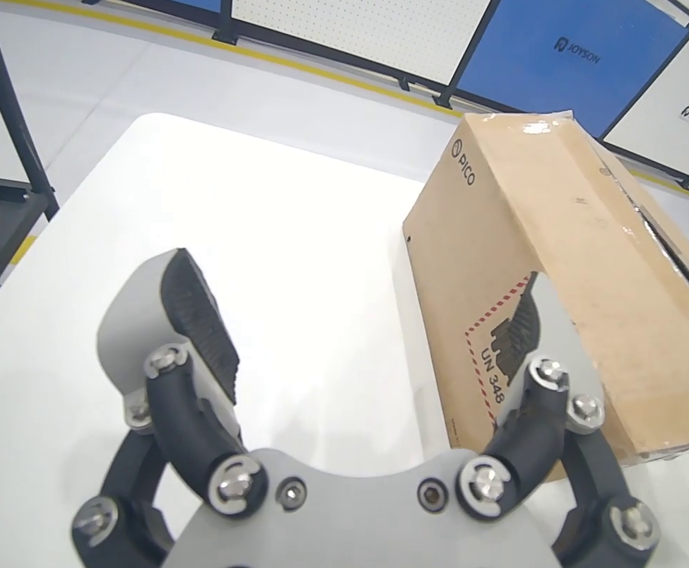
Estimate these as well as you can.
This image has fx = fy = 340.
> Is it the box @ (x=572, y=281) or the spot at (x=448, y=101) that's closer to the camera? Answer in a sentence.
When the box @ (x=572, y=281) and the spot at (x=448, y=101) are compared by distance to the camera, the closer is the box @ (x=572, y=281).
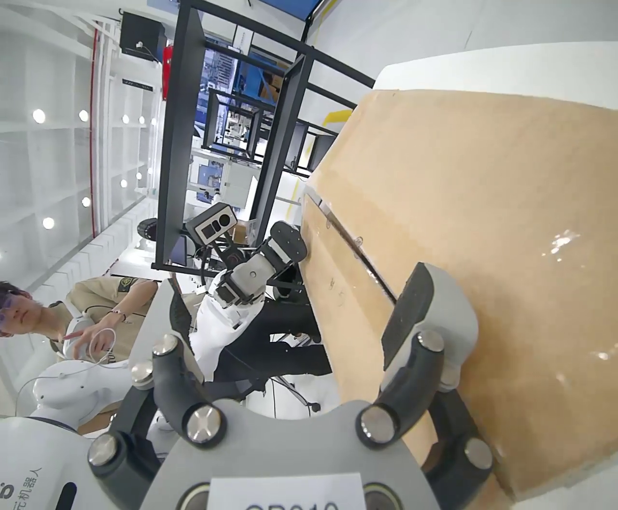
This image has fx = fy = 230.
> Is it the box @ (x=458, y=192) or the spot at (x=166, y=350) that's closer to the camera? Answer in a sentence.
When the box @ (x=458, y=192) and the spot at (x=166, y=350) are compared by distance to the camera, the closer is the spot at (x=166, y=350).
